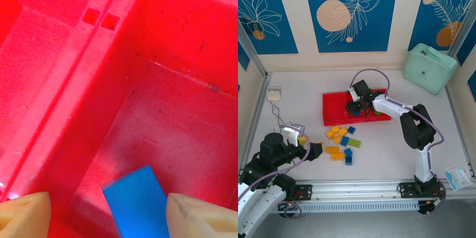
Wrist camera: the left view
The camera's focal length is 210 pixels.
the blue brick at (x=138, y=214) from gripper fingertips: 3.4 centimetres
